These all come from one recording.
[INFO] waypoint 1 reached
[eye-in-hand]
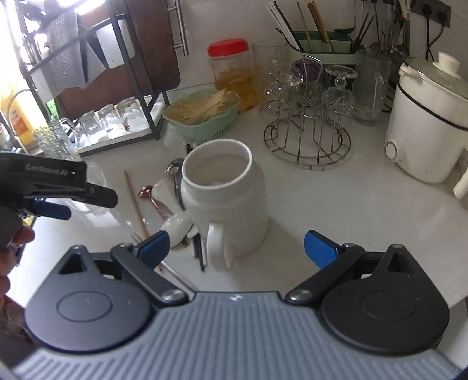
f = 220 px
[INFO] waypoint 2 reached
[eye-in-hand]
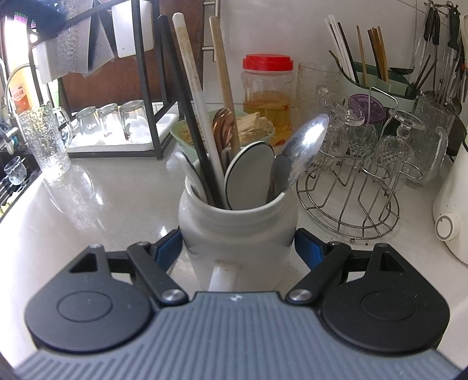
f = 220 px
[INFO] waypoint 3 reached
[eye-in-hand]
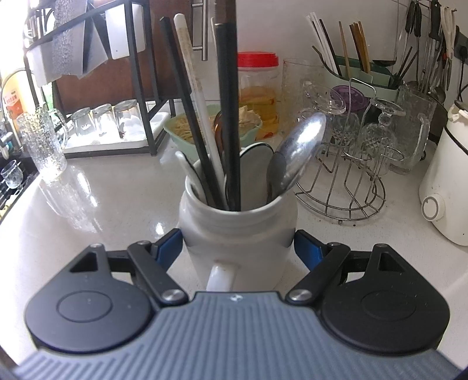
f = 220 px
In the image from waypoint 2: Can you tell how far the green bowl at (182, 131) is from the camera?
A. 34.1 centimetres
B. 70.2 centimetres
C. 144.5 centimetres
A
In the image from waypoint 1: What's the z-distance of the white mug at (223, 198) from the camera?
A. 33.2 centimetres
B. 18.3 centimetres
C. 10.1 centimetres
B
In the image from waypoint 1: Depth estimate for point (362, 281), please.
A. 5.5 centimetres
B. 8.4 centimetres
A
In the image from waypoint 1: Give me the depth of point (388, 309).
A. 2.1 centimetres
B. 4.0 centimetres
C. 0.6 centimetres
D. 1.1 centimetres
B
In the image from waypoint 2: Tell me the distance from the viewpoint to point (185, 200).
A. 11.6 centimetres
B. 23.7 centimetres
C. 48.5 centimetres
A
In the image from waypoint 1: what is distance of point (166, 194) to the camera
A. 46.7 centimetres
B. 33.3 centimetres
B
